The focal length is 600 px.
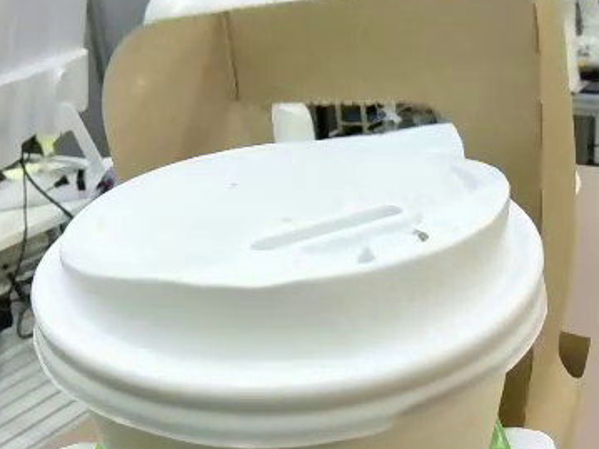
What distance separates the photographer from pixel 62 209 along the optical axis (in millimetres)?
876

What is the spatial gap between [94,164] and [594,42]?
7.333ft

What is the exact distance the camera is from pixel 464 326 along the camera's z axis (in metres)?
0.07

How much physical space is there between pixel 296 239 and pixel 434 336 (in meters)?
0.02

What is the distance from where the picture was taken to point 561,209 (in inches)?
5.49

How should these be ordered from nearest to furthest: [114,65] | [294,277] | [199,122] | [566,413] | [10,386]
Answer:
1. [294,277]
2. [114,65]
3. [199,122]
4. [566,413]
5. [10,386]

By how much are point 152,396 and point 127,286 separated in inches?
0.55

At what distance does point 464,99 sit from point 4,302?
2.664 feet

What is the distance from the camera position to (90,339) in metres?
0.07

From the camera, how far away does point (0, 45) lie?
2.404 feet

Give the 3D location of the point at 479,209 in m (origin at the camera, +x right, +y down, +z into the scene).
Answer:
(0.025, -0.002, 0.083)

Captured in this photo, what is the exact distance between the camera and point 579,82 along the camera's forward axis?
1899 mm

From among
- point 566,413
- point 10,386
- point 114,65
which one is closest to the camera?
point 114,65

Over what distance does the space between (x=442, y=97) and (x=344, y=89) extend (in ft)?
0.08

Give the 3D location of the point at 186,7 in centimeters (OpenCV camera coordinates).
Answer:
(-11.6, -22.6, 59.8)

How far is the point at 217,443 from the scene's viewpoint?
0.07 meters

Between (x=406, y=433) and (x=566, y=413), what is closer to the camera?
(x=406, y=433)

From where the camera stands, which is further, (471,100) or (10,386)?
(10,386)

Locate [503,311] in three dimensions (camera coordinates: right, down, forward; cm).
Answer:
(2.7, 1.1, 7.6)

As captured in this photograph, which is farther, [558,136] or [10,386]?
[10,386]

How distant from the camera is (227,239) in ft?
0.26

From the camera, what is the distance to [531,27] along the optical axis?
120 millimetres

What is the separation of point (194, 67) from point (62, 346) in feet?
0.30
